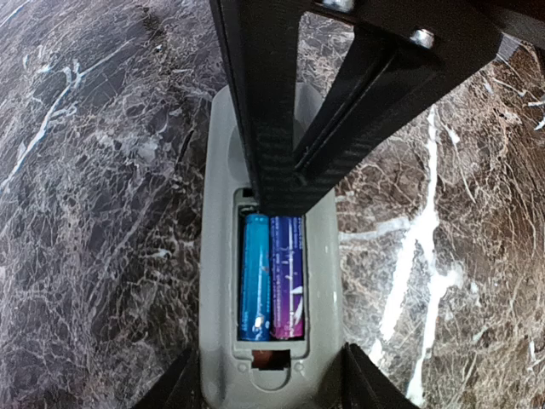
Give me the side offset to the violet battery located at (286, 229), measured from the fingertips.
Right by 4 millimetres.

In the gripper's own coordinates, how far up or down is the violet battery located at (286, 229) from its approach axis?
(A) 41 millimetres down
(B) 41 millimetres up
B

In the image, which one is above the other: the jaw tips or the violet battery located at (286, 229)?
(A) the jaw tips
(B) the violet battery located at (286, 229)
B

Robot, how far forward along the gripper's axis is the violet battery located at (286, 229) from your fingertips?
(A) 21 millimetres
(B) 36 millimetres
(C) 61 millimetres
A

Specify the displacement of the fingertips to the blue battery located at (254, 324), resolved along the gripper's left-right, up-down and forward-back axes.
Left by 6 millimetres; up by 18 millimetres; forward by 1 millimetre.

